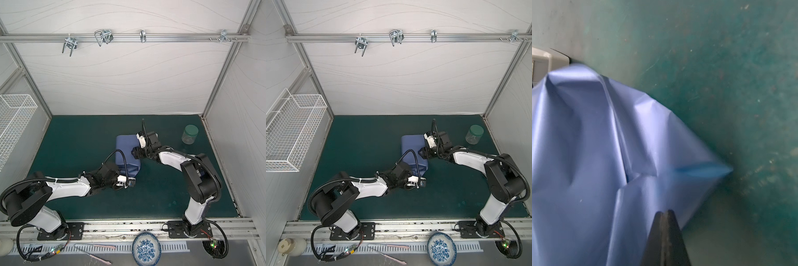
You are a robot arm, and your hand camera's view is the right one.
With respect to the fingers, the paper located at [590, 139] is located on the left.
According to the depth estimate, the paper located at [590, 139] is 11 cm from the camera.
